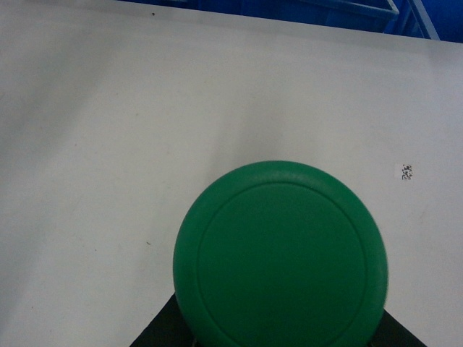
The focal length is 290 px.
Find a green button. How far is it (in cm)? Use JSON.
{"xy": [280, 265], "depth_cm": 6.3}
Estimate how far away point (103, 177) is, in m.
0.28
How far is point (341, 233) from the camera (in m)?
0.07
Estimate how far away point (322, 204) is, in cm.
6.5
